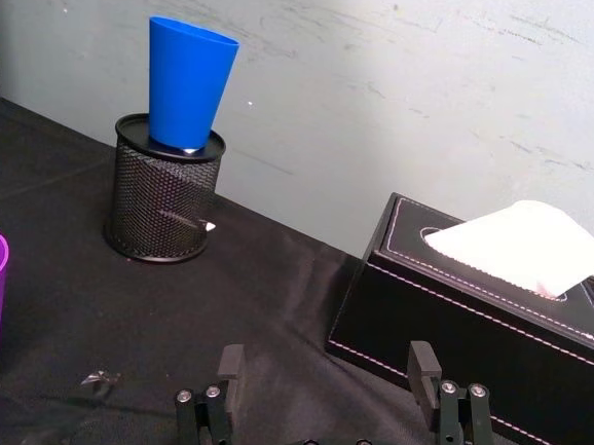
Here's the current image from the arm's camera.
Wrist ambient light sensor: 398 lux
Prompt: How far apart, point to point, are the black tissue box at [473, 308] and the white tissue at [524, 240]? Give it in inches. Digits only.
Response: 2.9

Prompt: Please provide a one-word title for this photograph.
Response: Tabletop

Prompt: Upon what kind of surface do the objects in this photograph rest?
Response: A dark, cloth-like surface

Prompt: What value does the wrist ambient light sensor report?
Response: 398 lux

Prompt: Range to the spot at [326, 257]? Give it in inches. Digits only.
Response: 16.3

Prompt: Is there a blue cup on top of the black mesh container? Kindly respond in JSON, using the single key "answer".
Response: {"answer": "yes"}

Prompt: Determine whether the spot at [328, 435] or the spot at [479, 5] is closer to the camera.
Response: spot at [328, 435]

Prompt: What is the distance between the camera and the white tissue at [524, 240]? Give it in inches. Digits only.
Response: 11.3

